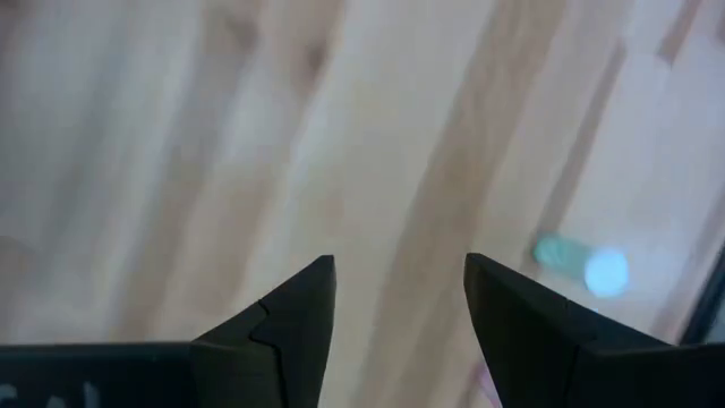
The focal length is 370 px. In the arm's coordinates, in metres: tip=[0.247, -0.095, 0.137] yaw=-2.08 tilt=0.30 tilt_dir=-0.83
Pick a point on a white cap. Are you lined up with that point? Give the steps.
White cap: pixel (605, 268)
Going straight down, the gripper lands at: (361, 222)
Gap right in the picture ~ 0.132 m
Gap up in the picture ~ -0.020 m
Picture right, in the arm's axes = (cos(yaw), sin(yaw)) = (cos(-2.08), sin(-2.08)) = (-0.487, -0.873)
Picture up, in the arm's axes = (-sin(yaw), cos(yaw)) = (0.873, -0.487)
Move = gap right * picture right + gap up * picture up = 0.132 * (-0.487, -0.873) + (-0.020) * (0.873, -0.487) = (-0.082, -0.105) m
Target = tip + move = (0.247, -0.095) + (-0.082, -0.105) = (0.165, -0.200) m
Distance to move = sqrt((-0.082)**2 + (-0.105)**2) = 0.133 m
Lined up (within 0.02 m)? 0.133 >= 0.02, so no
